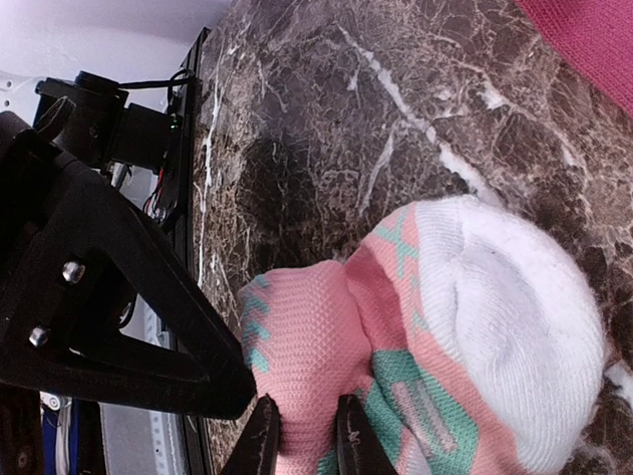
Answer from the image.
Can you measure the spot at (596, 266) to the salmon-pink sock located at (419, 326)?
Answer: approximately 1.9 inches
Depth reading at the salmon-pink sock located at (419, 326)?
Answer: approximately 3.2 inches
Depth reading at the spot at (305, 243)?
Answer: approximately 6.0 inches
Estimate how far from the lens the spot at (209, 174) is.
Answer: approximately 10.1 inches
At what distance from the camera does the spot at (472, 125) appear?
Answer: approximately 3.9 inches
Need depth of the spot at (487, 189) from the camera.
Answer: approximately 3.6 inches
Camera distance of the spot at (267, 77)?
Answer: approximately 8.5 inches
Depth to the spot at (596, 266), please.
Answer: approximately 2.6 inches
